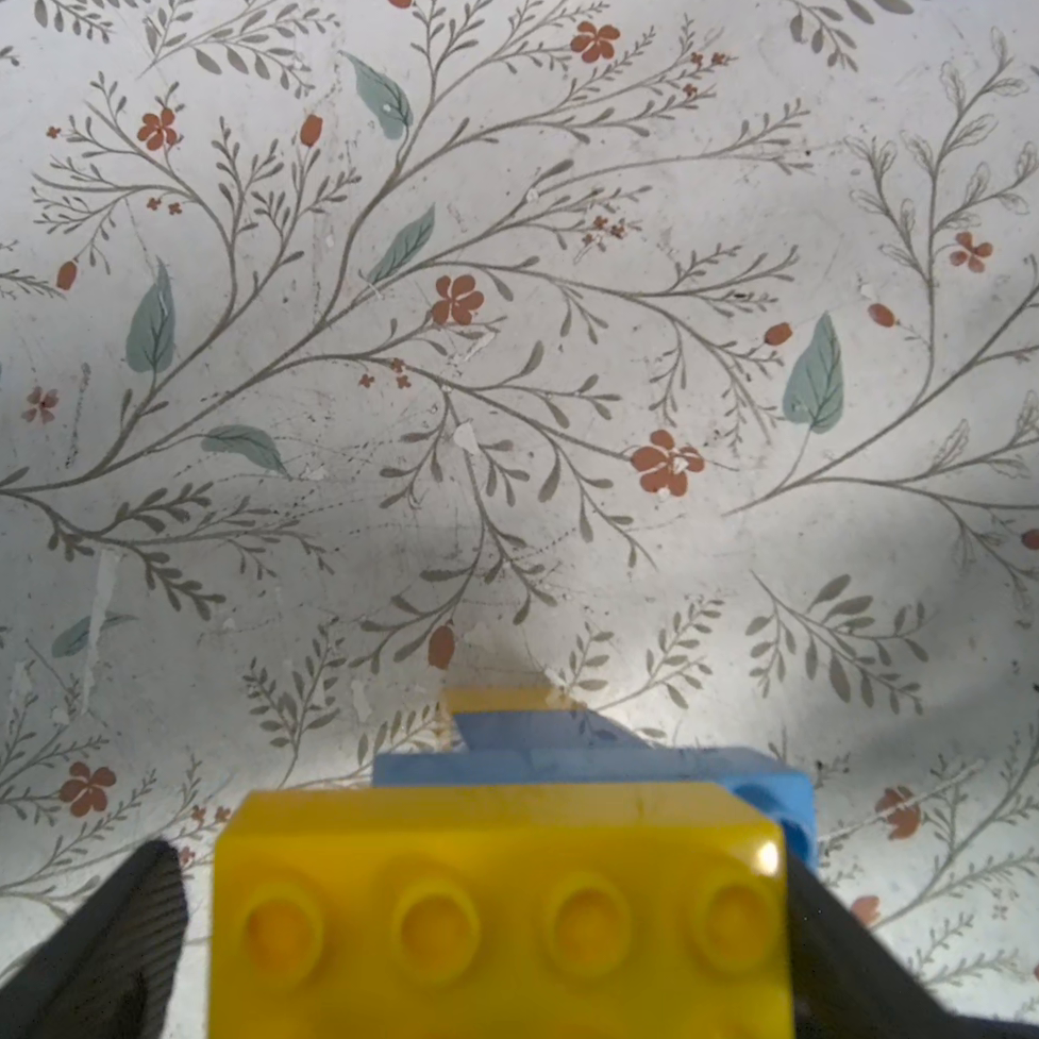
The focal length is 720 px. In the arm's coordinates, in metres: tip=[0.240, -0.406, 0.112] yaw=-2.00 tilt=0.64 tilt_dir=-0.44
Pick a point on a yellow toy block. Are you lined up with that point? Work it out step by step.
Yellow toy block: at (498, 939)
Spot straight below the gripper: (453, 874)
Error right in the picture ≈ 0.005 m
Error up in the picture ≈ 0.002 m
Picture right, in the arm's axes = (cos(yaw), sin(yaw)) = (cos(-2.00), sin(-2.00)) = (-0.416, -0.909)
Picture up, in the arm's axes = (-sin(yaw), cos(yaw)) = (0.909, -0.416)
Move = error right * picture right + error up * picture up = 0.005 * (-0.416, -0.909) + 0.002 * (0.909, -0.416) = (0.000, -0.005) m
Target = tip + move = (0.240, -0.406) + (0.000, -0.005) = (0.240, -0.411) m
Distance to move = sqrt(0.000^2 + (-0.005)^2) = 0.005 m
Lined up (within 0.02 m)? 0.005 < 0.02, so yes
